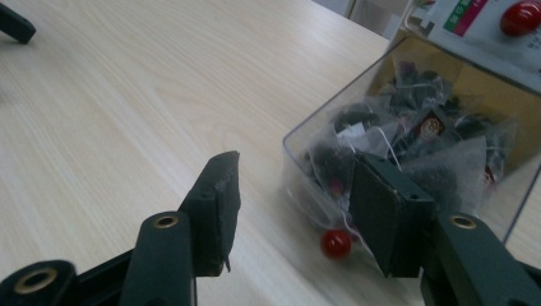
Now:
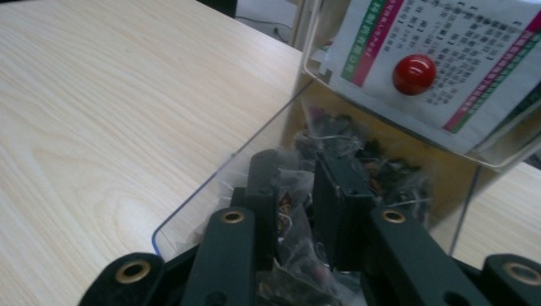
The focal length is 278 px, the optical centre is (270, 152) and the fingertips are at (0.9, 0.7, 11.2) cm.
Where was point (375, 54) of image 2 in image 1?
[483, 4]
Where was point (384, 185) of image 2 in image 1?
[464, 134]
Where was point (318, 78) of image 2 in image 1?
[418, 32]
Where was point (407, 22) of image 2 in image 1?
out of view
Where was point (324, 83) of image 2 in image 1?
[423, 36]
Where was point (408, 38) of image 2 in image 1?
out of view
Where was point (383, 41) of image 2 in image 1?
out of view
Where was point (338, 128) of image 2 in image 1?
[425, 81]
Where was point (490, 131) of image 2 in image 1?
out of view
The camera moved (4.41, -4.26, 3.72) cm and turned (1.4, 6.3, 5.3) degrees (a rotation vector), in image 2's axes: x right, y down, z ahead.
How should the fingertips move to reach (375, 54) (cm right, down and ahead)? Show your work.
Same point in image 1: (483, 4)
Lens distortion: small
Without the rotation = (483, 4) rotated by (-1.4, -6.3, -5.3) degrees = (423, 6)
Parallax in x = 423 - 375 = 48 px
Pixels from centre = 423 - 270 = 153 px
Depth = (focal length * move right - pixels from centre * move ahead) / parallax = (278 * 4.41 - 153 * 3.72) / 48 = (1225.98 - 569.16) / 48 = 656.82 / 48 = 13.7 cm
Right of the camera = (x - centre x) * depth / focal length = (375 - 270) * 13.7 / 278 = 5.2 cm
Down from the camera = (y - centre y) * depth / focal length = (54 - 152) * 13.7 / 278 = -4.8 cm
Offset = (right, down, depth) - fingertips = (5.2, -4.8, 13.7) - (0.9, 0.7, 11.2) = (4.3, -5.5, 2.5) cm
Between the fingers? no
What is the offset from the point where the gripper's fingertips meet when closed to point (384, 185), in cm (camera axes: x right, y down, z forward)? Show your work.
Same point in image 1: (464, 134)
Lens distortion: small
Without the rotation = (464, 134) rotated by (-1.4, -6.3, -5.3) degrees = (419, 126)
Parallax in y = 126 - 185 = -59 px
Pixels from centre = 126 - 152 = -26 px
Depth = (focal length * move down - pixels from centre * move ahead) / parallax = (278 * (-4.26) - (-26) * 3.72) / (-59) = (-1184.28 - (-96.72)) / (-59) = -1087.56 / (-59) = 18.4 cm
Right of the camera = (x - centre x) * depth / focal length = (384 - 270) * 18.4 / 278 = 7.5 cm
Down from the camera = (y - centre y) * depth / focal length = (185 - 152) * 18.4 / 278 = 2.2 cm
Offset = (right, down, depth) - fingertips = (7.5, 2.2, 18.4) - (0.9, 0.7, 11.2) = (6.6, 1.5, 7.2) cm
Between the fingers? no
